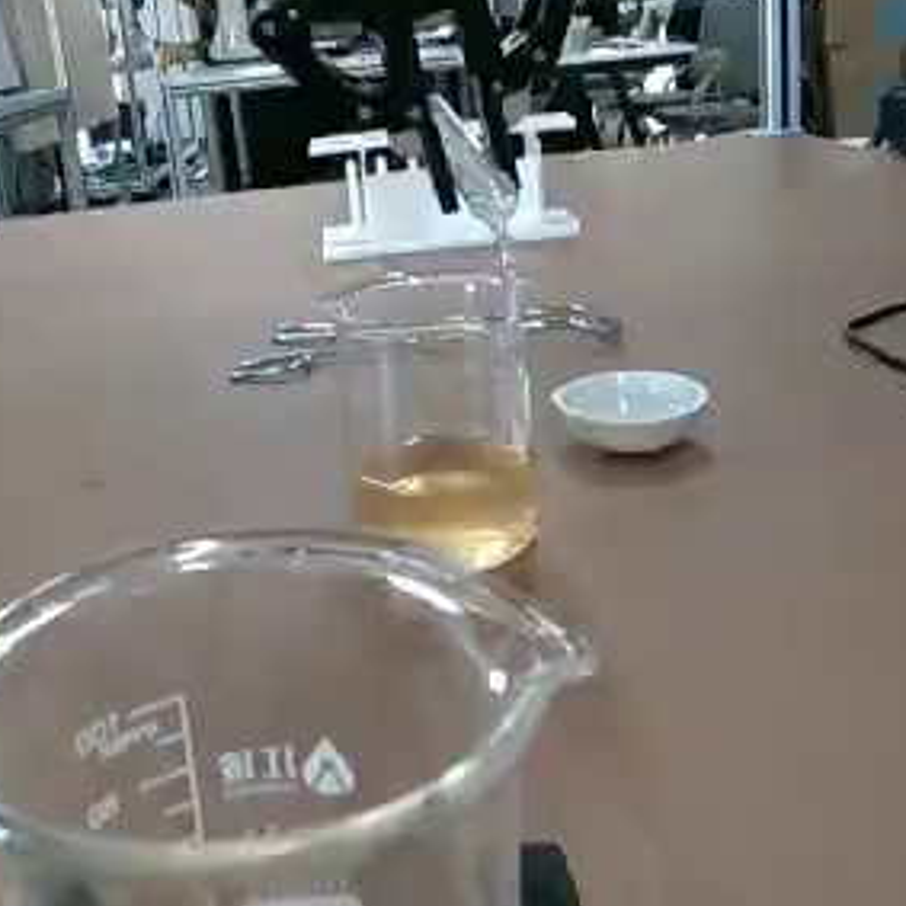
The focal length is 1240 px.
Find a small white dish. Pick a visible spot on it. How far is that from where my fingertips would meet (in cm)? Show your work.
Where the fingertips would meet: at (298, 885), depth ~ 15.6 cm
Small white dish: at (622, 411), depth ~ 55.3 cm
Forward = object depth - fingertip depth = 55.3 - 15.6 = 39.7 cm
Right of the fingertips ~ 12.3 cm
Down from the fingertips ~ -7.2 cm
Total distance = sqrt(forward**2 + right**2 + down**2) = sqrt(39.7**2 + 12.3**2 + (-7.2)**2) = 42.2 cm
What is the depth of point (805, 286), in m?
0.810
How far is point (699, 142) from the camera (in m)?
1.542
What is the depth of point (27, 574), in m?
0.501
